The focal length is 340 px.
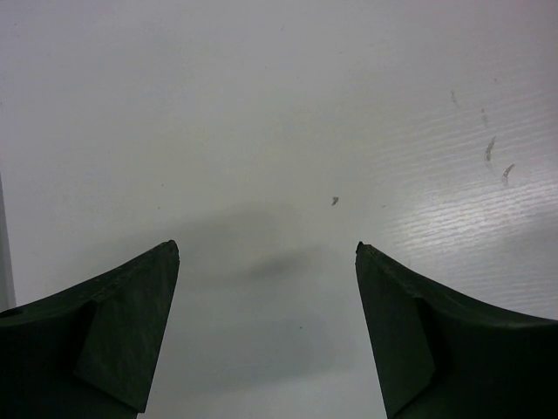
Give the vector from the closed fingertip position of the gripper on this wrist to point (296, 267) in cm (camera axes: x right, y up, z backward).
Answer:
(1.6, -1.9, -7.2)

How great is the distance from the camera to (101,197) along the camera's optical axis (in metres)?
0.250

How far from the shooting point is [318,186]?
224 millimetres

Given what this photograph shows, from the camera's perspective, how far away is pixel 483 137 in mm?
210

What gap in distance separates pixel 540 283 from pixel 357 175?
123 millimetres

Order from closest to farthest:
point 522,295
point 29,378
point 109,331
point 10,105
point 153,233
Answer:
point 29,378, point 109,331, point 522,295, point 153,233, point 10,105

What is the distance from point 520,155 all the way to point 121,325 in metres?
0.229

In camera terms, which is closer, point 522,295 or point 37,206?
point 522,295

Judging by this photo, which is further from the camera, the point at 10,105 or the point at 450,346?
the point at 10,105

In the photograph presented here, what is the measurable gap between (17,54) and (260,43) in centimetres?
20.2

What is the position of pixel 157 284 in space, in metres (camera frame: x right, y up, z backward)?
(-0.046, -0.027, -0.124)

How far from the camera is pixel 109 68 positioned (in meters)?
0.259

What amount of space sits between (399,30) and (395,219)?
126mm

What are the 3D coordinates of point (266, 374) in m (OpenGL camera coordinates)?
(-0.010, -0.105, -0.219)

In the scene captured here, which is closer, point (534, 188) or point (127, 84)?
point (534, 188)

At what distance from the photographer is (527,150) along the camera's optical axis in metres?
0.205

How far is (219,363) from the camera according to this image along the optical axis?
8.85 inches

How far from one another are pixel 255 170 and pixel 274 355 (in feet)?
0.399

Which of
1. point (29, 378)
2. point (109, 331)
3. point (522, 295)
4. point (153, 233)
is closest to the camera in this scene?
point (29, 378)

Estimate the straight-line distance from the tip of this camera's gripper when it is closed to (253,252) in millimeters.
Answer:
80

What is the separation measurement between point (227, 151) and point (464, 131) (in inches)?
6.07

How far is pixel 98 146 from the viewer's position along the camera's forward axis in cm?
25.4

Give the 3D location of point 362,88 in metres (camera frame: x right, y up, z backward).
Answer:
(0.053, 0.080, -0.225)

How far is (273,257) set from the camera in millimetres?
225

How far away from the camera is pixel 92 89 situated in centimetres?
26.0

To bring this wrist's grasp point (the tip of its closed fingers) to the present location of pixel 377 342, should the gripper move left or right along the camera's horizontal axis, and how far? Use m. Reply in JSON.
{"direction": "right", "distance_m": 0.040}

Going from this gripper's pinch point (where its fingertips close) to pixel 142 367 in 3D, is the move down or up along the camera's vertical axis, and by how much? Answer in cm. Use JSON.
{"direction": "down", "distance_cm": 3.3}
